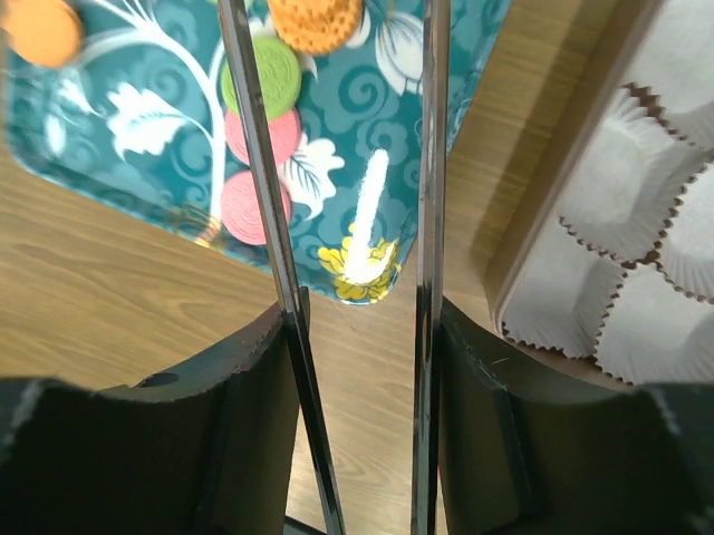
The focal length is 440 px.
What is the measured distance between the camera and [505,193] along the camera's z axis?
0.788ft

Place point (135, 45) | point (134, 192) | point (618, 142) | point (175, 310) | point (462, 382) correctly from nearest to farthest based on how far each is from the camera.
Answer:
point (462, 382) < point (618, 142) < point (135, 45) < point (134, 192) < point (175, 310)

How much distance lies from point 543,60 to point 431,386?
0.611 ft

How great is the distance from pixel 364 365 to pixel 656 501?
26.0 centimetres

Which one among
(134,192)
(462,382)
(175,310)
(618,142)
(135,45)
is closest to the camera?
(462,382)

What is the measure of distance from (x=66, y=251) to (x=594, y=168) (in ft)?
1.132

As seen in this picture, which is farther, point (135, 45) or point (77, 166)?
point (77, 166)

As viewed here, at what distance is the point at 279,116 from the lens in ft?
0.772

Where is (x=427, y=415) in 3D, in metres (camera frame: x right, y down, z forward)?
(0.018, 0.039, 0.116)

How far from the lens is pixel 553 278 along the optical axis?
0.783ft

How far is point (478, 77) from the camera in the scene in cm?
21.2

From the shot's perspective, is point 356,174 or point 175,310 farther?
point 175,310

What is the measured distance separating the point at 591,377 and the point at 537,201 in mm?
97

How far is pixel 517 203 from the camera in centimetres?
24.1

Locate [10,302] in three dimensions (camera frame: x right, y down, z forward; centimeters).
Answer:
(-27.4, 2.5, 33.6)

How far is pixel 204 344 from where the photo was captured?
1.018 ft

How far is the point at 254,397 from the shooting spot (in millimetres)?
82

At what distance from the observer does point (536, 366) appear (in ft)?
0.264

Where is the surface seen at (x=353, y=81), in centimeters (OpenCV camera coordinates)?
(-0.5, -10.2, 23.5)

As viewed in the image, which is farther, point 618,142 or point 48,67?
point 48,67

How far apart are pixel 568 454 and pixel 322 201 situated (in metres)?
0.224

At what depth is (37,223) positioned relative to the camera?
30.8 centimetres

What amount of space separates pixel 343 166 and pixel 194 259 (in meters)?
0.121
